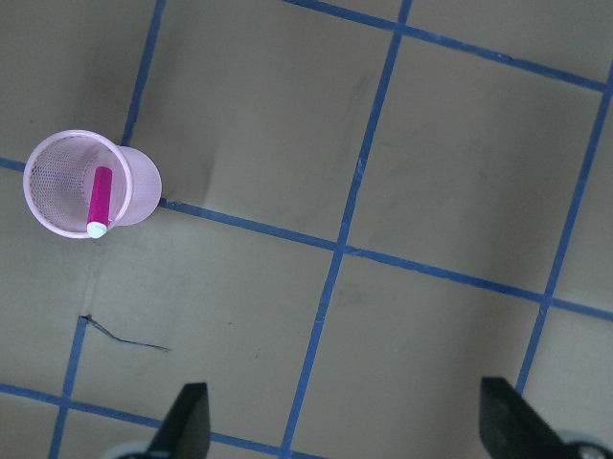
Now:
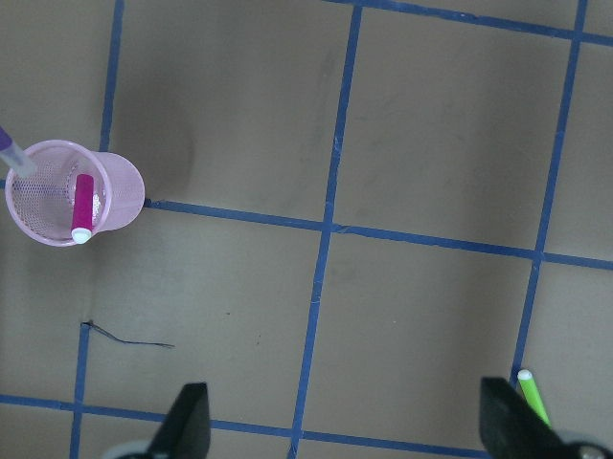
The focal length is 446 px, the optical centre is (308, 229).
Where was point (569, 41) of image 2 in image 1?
[600, 93]
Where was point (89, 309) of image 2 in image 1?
[89, 303]
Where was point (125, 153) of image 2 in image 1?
[147, 151]
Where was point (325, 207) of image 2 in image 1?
[340, 227]
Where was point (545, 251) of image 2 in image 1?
[554, 296]
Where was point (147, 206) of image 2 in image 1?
[161, 205]
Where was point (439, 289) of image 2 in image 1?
[444, 323]
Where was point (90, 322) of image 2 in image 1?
[88, 317]
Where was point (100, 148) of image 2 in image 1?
[122, 143]
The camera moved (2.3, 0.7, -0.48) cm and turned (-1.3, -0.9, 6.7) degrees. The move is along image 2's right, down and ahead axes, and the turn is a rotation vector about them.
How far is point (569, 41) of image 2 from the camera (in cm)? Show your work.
Match in image 1: (600, 93)
Lens distortion: small
Without the rotation = (600, 93) rotated by (1.3, 0.9, -6.7) degrees = (594, 46)
Parallax in x = 594 - 569 = 25 px
Pixels from centre = 594 - 308 = 286 px
Depth = (focal length · move right - pixels from centre · move ahead) / parallax = (446 · 2.3 - 286 · (-0.48)) / 25 = (1025.8 - (-137.28)) / 25 = 1163.08 / 25 = 46.5 cm
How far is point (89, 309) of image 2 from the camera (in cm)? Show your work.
Match in image 1: (89, 303)
Lens distortion: small
Without the rotation = (89, 303) rotated by (1.3, 0.9, -6.7) degrees = (108, 316)
Parallax in x = 108 - 89 = 19 px
Pixels from centre = 108 - 308 = -200 px
Depth = (focal length · move right - pixels from centre · move ahead) / parallax = (446 · 2.3 - (-200) · (-0.48)) / 19 = (1025.8 - 96) / 19 = 929.8 / 19 = 48.9 cm
